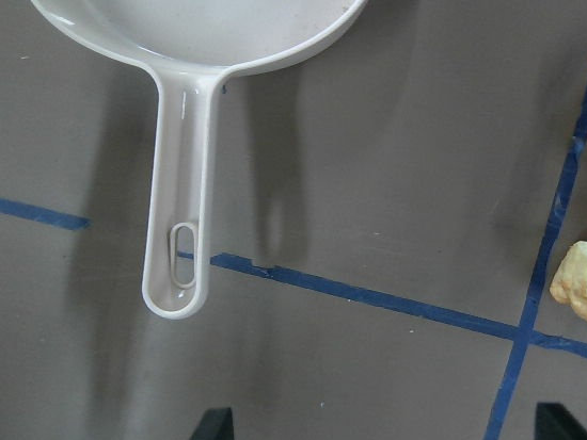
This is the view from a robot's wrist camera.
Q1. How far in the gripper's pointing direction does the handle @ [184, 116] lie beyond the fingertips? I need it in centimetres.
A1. 9.8

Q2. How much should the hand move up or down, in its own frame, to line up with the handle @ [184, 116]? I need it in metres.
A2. up 0.110

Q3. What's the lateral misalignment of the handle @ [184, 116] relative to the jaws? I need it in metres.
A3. left 0.092

